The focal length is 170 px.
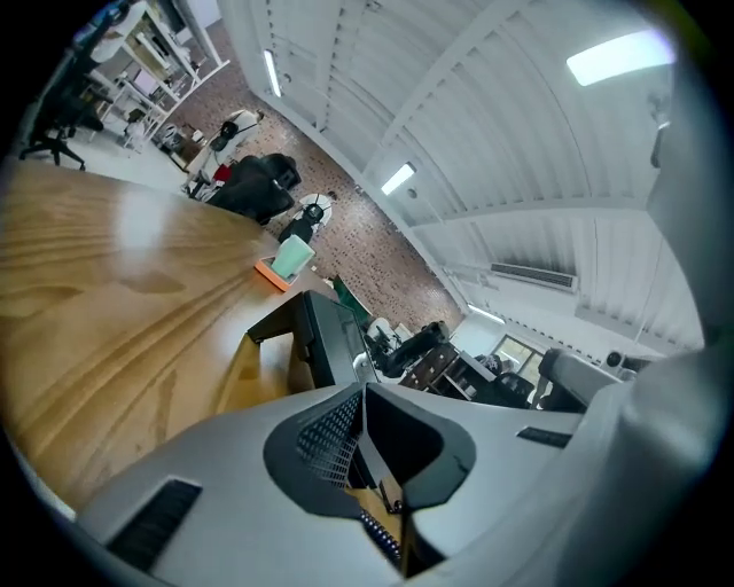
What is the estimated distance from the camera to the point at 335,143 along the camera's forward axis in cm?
323.9

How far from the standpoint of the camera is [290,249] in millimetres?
465

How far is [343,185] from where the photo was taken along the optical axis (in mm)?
3803

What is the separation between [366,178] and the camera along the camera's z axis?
3769 mm

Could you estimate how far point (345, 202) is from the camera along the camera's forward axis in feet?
12.819

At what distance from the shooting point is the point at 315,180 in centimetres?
360.3
